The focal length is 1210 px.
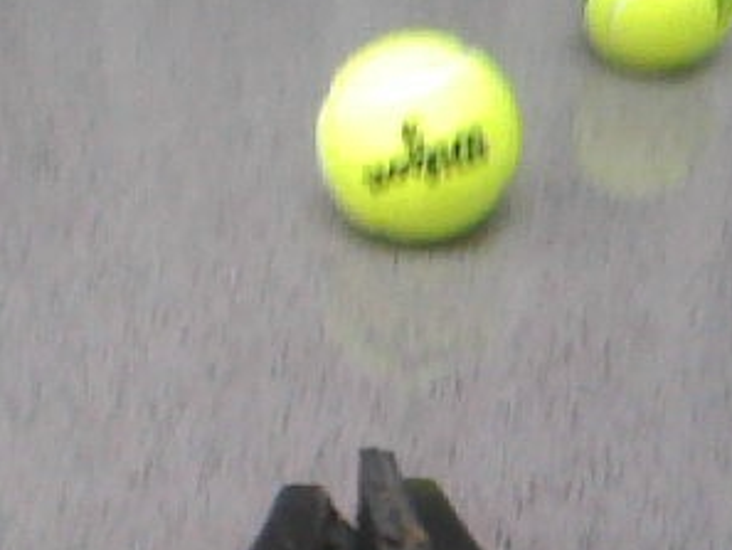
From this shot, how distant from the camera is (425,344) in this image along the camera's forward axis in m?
0.367

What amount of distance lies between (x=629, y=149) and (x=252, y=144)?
150 millimetres

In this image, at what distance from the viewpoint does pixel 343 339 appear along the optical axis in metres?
0.370

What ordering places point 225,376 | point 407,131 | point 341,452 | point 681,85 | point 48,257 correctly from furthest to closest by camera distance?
point 681,85
point 48,257
point 407,131
point 225,376
point 341,452

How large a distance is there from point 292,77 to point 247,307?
188mm

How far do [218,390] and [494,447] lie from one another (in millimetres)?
82

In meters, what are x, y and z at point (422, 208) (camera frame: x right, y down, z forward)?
(0.018, -0.022, 0.392)

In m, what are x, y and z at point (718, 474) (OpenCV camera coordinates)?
(0.092, 0.052, 0.318)

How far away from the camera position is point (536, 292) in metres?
0.392

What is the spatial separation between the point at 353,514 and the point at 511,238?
0.150 m

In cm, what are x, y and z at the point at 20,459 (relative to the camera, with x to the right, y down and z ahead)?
(-9.3, 5.0, 32.4)

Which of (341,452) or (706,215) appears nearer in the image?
(341,452)

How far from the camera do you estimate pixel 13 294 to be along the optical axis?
0.393 meters

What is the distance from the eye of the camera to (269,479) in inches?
12.47

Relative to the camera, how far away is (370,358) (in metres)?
0.361

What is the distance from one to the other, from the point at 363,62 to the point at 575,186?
10.2cm

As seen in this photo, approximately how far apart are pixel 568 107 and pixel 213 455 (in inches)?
10.17

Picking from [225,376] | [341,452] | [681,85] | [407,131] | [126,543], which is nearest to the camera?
[126,543]

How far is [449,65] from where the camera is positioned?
39.5 cm

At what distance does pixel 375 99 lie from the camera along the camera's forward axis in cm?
39.0

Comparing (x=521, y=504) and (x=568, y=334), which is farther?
(x=568, y=334)

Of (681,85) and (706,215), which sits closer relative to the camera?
(706,215)

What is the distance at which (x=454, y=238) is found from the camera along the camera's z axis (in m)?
0.421
